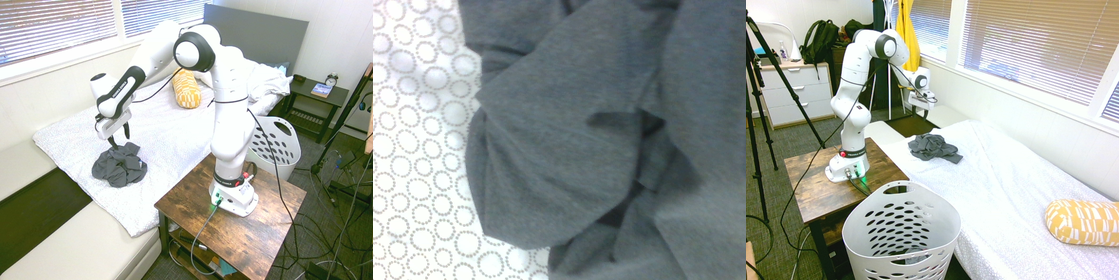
From the viewpoint of this shot, is pixel 391,262 under 30 cm away? (Y/N) N
From the viewpoint of this shot, is pixel 438,209 under 80 cm away? (Y/N) Y
From the viewpoint of this shot, is pixel 451,97 under 70 cm away? (Y/N) Y
